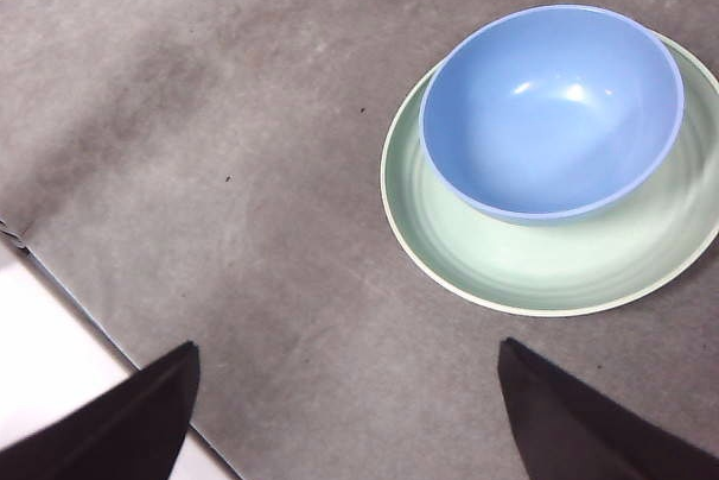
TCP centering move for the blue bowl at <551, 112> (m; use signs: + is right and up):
(0.133, 0.016)
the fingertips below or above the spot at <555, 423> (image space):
above
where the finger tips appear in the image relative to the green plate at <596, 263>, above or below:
below
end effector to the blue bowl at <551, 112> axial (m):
0.252
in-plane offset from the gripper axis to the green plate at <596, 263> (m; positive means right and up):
(0.142, -0.058)
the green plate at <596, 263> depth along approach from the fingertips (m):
0.177
